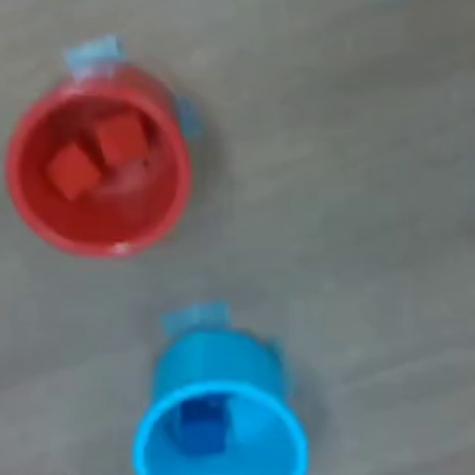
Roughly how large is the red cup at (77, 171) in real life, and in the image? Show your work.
True size: about 9.4 cm
Opposite edges: (9, 190), (184, 142)
Size in the image = sqrt((184 - 9)^2 + (190 - 142)^2) = 181 px
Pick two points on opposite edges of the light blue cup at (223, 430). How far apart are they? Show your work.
True size: about 9.4 cm
Opposite edges: (148, 409), (307, 455)
Size in the image = sqrt((307 - 148)^2 + (455 - 409)^2) = 166 px
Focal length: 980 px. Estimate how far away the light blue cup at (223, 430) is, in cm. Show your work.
Depth = focal length * true size / size in the image = 980 * 9.4 / 166 = 55.5 cm
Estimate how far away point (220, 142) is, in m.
0.57
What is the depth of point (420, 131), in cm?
56.8
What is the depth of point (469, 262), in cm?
59.8
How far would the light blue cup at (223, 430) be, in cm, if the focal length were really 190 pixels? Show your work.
Depth = focal length * true size / size in the image = 190 * 9.4 / 166 = 10.8 cm
